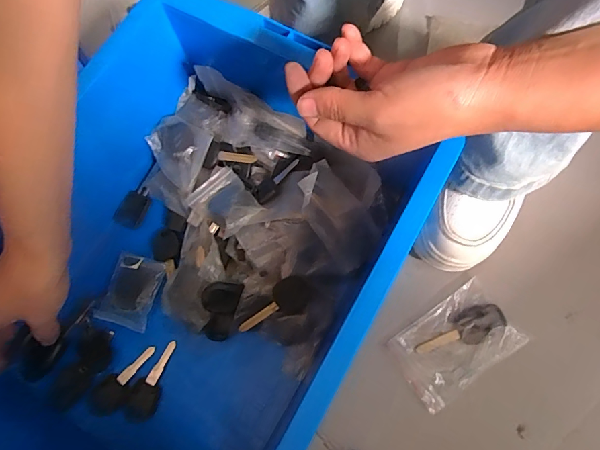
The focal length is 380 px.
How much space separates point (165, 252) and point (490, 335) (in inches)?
13.49

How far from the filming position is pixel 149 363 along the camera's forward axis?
0.381m

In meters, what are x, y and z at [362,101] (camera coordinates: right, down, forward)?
(0.034, -0.067, 0.207)

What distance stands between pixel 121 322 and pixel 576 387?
0.453m

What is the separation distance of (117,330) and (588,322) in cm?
47.8

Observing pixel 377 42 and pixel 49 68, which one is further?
pixel 377 42

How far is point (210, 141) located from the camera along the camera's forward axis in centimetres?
41.2

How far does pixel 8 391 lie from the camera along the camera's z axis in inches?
13.73

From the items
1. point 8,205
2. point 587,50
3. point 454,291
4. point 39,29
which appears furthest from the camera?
point 454,291

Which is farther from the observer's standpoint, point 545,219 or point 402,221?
point 545,219

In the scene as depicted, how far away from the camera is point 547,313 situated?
1.264 ft

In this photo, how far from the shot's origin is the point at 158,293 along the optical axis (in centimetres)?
39.3

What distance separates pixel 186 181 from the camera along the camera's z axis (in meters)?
0.409

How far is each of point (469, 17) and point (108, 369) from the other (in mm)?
584

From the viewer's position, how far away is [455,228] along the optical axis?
0.351 meters

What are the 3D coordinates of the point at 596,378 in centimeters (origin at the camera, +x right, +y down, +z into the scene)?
(28.9, 15.0, 36.9)

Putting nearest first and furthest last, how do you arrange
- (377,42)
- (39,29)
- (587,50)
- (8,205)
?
(587,50)
(39,29)
(8,205)
(377,42)

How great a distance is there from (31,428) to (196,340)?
161mm

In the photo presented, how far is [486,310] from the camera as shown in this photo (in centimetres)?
38.1

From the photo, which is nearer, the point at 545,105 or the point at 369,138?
the point at 545,105

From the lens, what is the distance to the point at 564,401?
36.5 cm

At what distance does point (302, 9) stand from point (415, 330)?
12.66 inches

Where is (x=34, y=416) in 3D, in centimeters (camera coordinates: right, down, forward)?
(-24.8, 17.8, 35.4)
